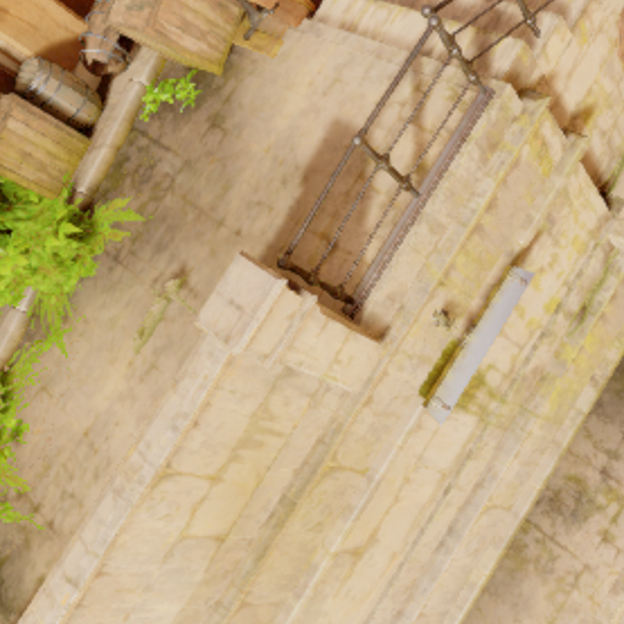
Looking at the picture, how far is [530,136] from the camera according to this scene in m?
6.33

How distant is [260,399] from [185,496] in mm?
899

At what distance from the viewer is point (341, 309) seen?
631 cm

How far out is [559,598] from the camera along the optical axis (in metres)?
8.63

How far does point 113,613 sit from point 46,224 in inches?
191

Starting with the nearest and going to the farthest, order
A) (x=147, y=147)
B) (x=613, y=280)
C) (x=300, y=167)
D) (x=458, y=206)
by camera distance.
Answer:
(x=458, y=206)
(x=300, y=167)
(x=613, y=280)
(x=147, y=147)

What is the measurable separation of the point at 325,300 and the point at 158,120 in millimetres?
3722

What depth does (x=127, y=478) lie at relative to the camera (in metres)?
5.47

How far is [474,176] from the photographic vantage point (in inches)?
247

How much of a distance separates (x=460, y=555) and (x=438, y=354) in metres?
3.23

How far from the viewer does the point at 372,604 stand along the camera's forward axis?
8.28m

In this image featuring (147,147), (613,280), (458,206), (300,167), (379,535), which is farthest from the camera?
(147,147)

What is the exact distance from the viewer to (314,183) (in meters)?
7.05

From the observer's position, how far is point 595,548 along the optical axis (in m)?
8.54

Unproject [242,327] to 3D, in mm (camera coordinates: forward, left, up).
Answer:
(5257, 441, -111)

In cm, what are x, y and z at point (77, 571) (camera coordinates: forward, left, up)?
(548, 157, -181)

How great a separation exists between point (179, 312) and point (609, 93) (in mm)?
5082

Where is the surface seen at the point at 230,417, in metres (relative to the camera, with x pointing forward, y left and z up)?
(5.70, 0.56, -0.80)

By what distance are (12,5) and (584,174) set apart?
21.7 feet

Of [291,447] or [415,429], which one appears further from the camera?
[415,429]

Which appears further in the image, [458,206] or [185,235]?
[185,235]

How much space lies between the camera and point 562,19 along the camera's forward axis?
633 cm

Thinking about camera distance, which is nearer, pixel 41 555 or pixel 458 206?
pixel 458 206
